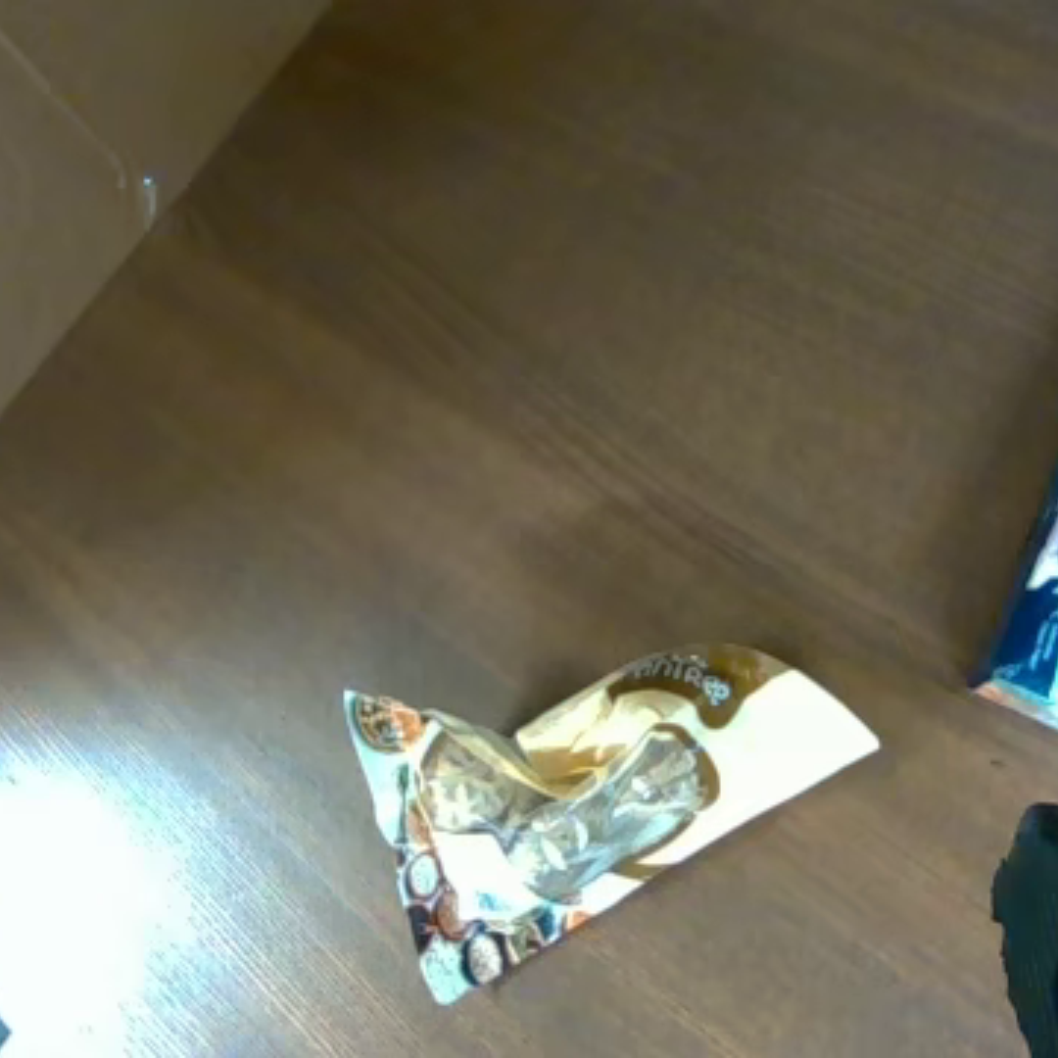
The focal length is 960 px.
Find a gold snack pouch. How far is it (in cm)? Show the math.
Location: (536, 821)
Edge pixels: (394, 848), (847, 712)
Size in pixels = √((847 - 394)² + (848 - 712)²) = 473 px
Real size ≈ 19.6 cm
Distance = focal length · real size / size in pixels = 960 · 19.6 / 473 = 39.8 cm
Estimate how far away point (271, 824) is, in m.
0.462
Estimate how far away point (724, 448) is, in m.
0.466
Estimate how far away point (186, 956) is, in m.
0.453
